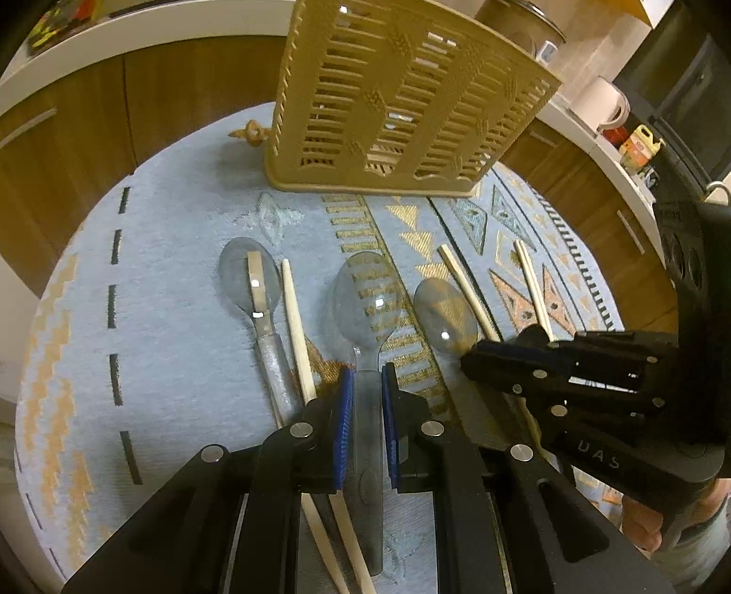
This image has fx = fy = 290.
Camera distance of the surface at (467, 140), in mm? Answer in JSON.
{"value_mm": 172}
Give the depth of the surface at (227, 270) relative to the camera. Answer in mm. Answer in JSON.
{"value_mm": 142}
Compute the depth of the surface at (222, 337) in camera coordinates. Answer in mm. Answer in JSON.
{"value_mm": 127}
How far is it from the surface at (222, 337) over to the surface at (467, 140), in mm? Answer in JSON.
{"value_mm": 195}
checking depth order, the surface at (212, 269) or the surface at (368, 243) nearer the camera? Answer in JSON.
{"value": "surface at (212, 269)"}
Say the depth of the surface at (469, 326). Answer in mm. Answer in JSON.
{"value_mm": 176}
What is the depth value of the surface at (600, 222), in mm? Answer in JSON.
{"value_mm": 619}
How far is the surface at (212, 269) to the surface at (469, 326), in mm? Answer in JSON.
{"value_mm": 157}
